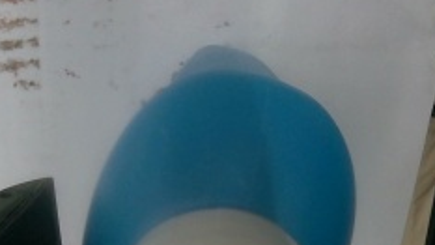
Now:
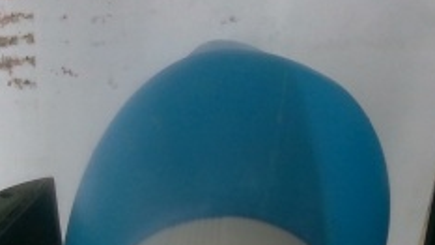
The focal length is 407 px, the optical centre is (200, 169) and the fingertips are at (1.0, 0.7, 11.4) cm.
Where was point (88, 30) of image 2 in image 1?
[90, 34]
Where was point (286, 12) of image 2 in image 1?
[277, 16]
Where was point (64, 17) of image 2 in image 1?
[67, 22]
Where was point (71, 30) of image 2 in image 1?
[74, 34]
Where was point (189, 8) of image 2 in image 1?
[185, 13]
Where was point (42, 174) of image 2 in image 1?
[42, 174]
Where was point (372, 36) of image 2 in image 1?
[358, 39]
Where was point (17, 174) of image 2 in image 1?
[23, 172]
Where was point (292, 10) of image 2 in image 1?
[282, 15]
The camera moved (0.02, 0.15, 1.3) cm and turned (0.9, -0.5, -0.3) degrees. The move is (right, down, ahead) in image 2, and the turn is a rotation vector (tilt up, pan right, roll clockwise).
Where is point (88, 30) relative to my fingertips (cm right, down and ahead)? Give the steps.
In image 1: (90, 34)
Lens distortion: small
Without the rotation = (90, 34) rotated by (-0.9, 0.5, 0.3) degrees = (95, 41)
Parallax in y = 41 - 30 = 11 px
Pixels from centre = 41 - 169 = -128 px
Depth = (focal length × move down - pixels from centre × move ahead) / parallax = (407 × 0.15 - (-128) × 1.3) / 11 = (61.05 - (-166.4)) / 11 = 227.45 / 11 = 20.7 cm
Right of the camera = (x - centre x) × depth / focal length = (88 - 200) × 20.7 / 407 = -5.7 cm
Down from the camera = (y - centre y) × depth / focal length = (30 - 169) × 20.7 / 407 = -7.1 cm
From the fingertips = (right, down, depth) - fingertips = (-5.7, -7.1, 20.7) - (1.0, 0.7, 11.4) = (-6.7, -7.8, 9.3) cm
Would closing now pinch that exact spot? no
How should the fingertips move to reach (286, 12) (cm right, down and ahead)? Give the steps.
In image 1: (277, 16)
Lens distortion: small, but there's too little parallax to triangulate reliably
Estimated depth ≈ 20.8 cm
Right of the camera = (x - centre x) × depth / focal length = (286 - 200) × 20.8 / 407 = 4.4 cm
Down from the camera = (y - centre y) × depth / focal length = (12 - 169) × 20.8 / 407 = -8.0 cm
From the fingertips = (right, down, depth) - fingertips = (4.4, -8.0, 20.8) - (1.0, 0.7, 11.4) = (3.4, -8.7, 9.4) cm
Would closing now pinch that exact spot? no
